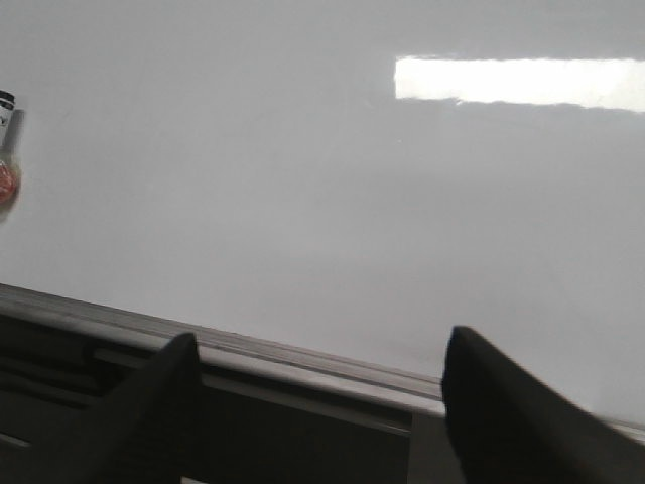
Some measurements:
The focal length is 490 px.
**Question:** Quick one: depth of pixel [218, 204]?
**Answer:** About 32.1 cm

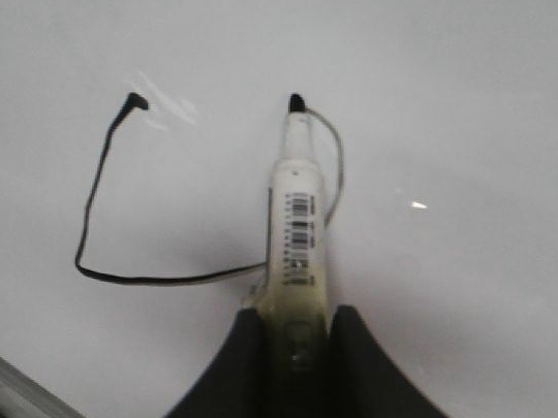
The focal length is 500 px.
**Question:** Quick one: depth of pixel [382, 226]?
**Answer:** About 14.3 cm

